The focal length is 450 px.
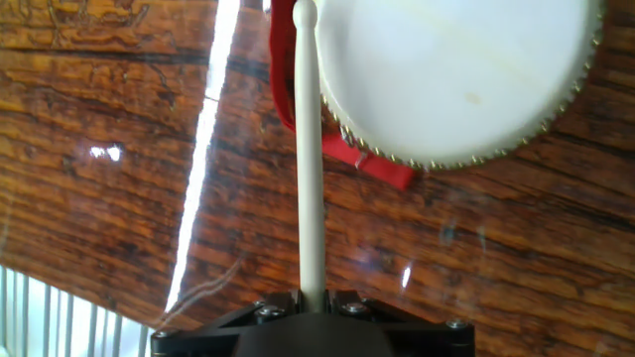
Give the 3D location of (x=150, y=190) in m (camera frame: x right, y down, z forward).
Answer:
(-0.190, 0.018, 0.502)

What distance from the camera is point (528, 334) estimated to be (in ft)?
1.283

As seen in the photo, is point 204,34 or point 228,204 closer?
point 204,34

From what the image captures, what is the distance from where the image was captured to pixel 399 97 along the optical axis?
0.875 feet

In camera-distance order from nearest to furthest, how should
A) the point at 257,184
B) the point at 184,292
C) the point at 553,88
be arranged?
the point at 553,88 < the point at 257,184 < the point at 184,292

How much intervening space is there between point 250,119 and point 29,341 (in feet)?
1.649

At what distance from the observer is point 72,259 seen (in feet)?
1.877

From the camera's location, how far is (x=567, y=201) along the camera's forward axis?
35.5 cm

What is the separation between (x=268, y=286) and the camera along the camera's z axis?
1.565 ft

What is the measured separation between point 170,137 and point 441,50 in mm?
319

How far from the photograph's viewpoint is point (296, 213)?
0.444m

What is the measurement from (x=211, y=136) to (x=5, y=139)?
0.303m

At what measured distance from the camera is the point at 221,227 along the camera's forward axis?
1.574ft

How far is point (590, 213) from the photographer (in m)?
0.351

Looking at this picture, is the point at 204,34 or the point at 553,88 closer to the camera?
the point at 553,88

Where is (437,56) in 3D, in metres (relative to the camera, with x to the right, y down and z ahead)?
(0.066, -0.066, 0.252)

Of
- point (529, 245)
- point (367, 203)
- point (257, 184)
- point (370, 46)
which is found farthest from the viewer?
point (257, 184)

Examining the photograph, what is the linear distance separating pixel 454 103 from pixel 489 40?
38 millimetres

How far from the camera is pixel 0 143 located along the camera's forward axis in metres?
0.567

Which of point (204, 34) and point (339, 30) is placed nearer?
point (339, 30)

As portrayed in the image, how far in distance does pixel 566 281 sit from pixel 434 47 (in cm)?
24.1

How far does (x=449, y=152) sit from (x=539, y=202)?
0.143 m

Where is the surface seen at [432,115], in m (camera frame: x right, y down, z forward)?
(0.065, -0.034, 0.263)
